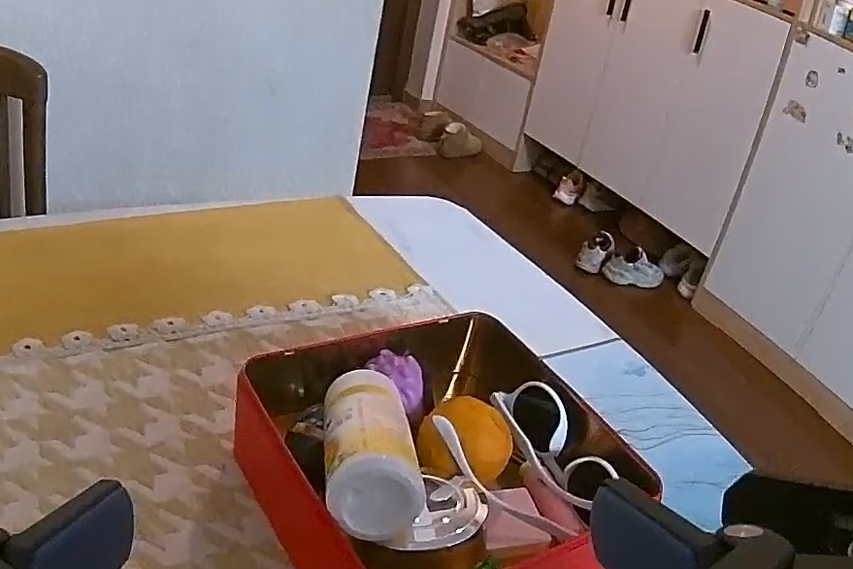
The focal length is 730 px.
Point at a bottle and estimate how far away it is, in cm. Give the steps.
Position in the image: (373, 496)
Edge pixels: (325, 466), (413, 444)
Size in pixels = √((413 - 325)² + (466 - 444)²) = 91 px
Physical size ≈ 4.1 cm
Distance = focal length × physical size / size in pixels = 730 × 4.1 / 91 = 32.9 cm
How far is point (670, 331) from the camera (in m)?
2.03
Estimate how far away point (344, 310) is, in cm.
55.9
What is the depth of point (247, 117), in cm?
136.0
